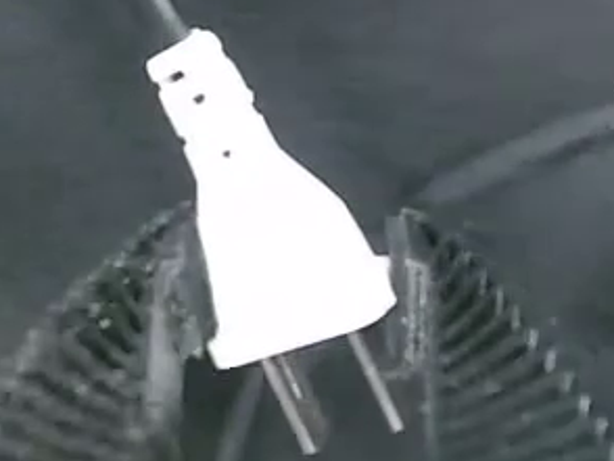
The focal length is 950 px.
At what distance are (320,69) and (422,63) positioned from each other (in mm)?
17

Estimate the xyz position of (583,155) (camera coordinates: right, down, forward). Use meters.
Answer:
(0.046, -0.012, 0.154)

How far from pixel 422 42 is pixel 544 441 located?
7.8 cm

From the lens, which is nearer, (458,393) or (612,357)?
(458,393)

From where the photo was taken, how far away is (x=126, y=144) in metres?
0.160

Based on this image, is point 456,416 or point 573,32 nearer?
point 456,416

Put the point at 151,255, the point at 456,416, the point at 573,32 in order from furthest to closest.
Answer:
the point at 573,32
the point at 151,255
the point at 456,416

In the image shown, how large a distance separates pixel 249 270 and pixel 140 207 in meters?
0.045

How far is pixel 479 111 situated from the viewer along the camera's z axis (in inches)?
6.03

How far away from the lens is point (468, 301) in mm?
111

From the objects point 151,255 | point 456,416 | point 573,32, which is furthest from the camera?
point 573,32

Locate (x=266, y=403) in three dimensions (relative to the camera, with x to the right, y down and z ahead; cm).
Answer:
(-0.7, 3.0, 17.1)

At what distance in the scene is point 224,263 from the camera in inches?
4.91

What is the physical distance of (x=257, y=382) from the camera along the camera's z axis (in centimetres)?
17.0

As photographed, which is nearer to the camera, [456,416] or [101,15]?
[456,416]

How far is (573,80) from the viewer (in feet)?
0.493

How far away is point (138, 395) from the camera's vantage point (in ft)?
0.328

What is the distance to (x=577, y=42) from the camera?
0.487 feet

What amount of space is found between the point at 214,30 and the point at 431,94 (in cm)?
3.7

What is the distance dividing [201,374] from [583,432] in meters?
0.090

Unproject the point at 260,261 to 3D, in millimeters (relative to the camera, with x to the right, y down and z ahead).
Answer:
(-6, 4, 124)

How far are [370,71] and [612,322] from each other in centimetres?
6.0

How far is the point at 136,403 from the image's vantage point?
0.099m
